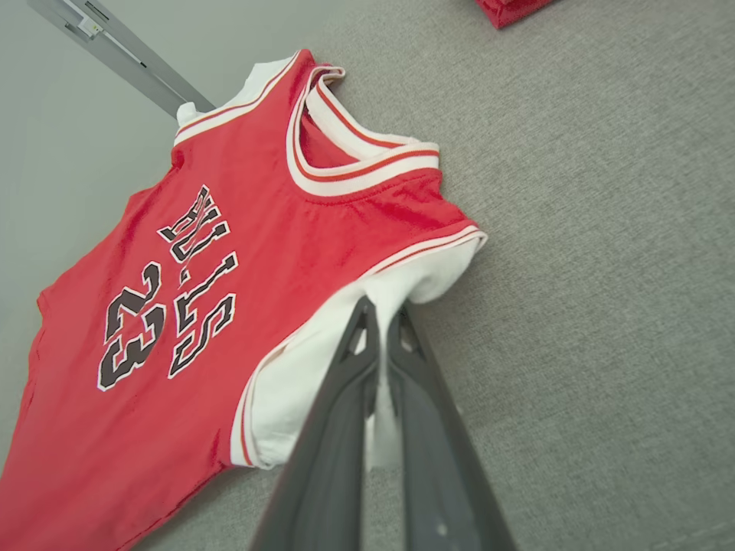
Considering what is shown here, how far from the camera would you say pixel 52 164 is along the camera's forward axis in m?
0.74

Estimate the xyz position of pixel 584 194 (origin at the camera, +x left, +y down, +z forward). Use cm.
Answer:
(-9.4, -3.5, 16.3)

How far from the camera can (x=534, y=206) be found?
172mm

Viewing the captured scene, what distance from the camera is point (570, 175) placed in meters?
0.17

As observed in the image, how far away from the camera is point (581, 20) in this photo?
0.20 metres

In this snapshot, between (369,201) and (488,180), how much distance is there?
62 millimetres

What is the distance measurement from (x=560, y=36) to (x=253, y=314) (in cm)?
23.1

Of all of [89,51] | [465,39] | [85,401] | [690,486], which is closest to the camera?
[690,486]

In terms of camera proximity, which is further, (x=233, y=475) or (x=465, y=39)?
(x=465, y=39)

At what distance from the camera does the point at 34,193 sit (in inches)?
30.44

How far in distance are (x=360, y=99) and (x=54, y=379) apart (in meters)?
0.35

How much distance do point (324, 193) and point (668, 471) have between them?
0.653 feet

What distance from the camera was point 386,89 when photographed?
258 mm

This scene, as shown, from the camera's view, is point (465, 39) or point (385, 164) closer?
point (385, 164)

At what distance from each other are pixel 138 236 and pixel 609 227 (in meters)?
0.37

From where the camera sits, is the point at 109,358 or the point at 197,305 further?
the point at 109,358

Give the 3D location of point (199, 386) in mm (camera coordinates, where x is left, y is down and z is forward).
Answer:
(99, 66, 222)

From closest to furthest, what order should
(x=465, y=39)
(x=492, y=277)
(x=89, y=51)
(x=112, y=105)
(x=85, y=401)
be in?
1. (x=492, y=277)
2. (x=465, y=39)
3. (x=85, y=401)
4. (x=89, y=51)
5. (x=112, y=105)

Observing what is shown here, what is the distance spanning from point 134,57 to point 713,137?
80.3cm

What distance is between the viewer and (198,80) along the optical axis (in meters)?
0.70

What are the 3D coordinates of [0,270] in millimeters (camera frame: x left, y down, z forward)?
(893, -12, 889)

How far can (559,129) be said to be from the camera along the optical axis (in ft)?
0.59

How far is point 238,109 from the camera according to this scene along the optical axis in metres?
0.33
